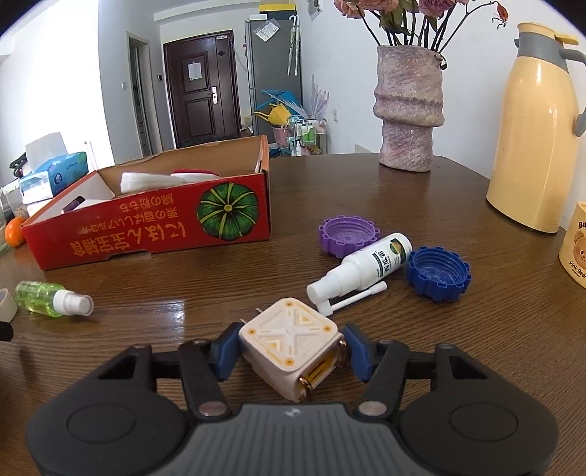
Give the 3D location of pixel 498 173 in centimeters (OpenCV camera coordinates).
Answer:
(30.1, -13.5, 30.2)

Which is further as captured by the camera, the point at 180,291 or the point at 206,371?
the point at 180,291

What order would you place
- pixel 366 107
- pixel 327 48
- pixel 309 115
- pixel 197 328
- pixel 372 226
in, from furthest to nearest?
pixel 309 115 > pixel 327 48 > pixel 366 107 > pixel 372 226 > pixel 197 328

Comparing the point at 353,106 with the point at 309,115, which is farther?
the point at 309,115

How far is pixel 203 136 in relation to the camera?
4.059 m

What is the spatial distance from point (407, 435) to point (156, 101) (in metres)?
4.519

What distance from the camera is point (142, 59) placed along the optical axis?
258.0 cm

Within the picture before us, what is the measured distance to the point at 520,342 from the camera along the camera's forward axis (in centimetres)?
14.3

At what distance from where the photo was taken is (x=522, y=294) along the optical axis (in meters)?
0.182

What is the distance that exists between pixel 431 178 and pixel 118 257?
1.618 feet

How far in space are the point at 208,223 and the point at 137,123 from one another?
350.2 cm

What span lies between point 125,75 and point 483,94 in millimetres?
3432

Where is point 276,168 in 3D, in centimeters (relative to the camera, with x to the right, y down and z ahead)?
(-3.2, -17.6, 47.8)

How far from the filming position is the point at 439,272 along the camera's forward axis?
0.200 m

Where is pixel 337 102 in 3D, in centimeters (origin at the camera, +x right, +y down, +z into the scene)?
(28.0, -104.5, 152.0)

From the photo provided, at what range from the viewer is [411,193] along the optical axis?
36.3cm

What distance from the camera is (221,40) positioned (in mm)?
3143

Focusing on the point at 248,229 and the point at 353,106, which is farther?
the point at 353,106

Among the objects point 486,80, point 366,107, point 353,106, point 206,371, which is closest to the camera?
point 206,371

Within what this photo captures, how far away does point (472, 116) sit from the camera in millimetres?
516

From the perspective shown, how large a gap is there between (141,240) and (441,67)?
1.736 ft

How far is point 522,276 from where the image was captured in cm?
20.0

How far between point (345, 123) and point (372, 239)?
1.530 meters
